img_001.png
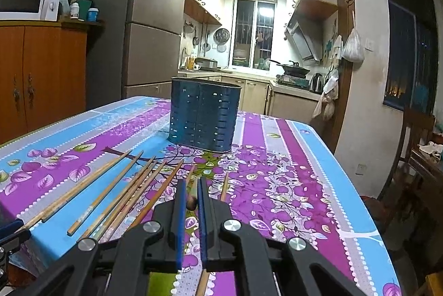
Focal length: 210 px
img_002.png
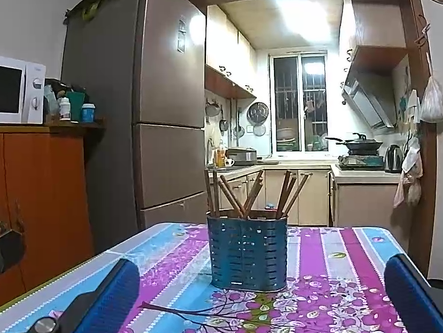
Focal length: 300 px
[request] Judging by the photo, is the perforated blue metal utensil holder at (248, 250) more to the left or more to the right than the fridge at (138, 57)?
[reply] Right.
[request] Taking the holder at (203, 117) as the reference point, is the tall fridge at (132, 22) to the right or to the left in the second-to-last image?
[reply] Left.
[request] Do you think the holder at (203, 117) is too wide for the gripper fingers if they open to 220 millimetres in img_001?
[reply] No.
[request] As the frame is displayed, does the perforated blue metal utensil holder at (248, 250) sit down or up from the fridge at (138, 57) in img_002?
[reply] Down.
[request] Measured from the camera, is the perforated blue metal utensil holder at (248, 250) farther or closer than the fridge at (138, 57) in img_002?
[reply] Closer.
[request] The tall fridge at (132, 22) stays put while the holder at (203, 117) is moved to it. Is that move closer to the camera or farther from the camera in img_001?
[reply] Farther.
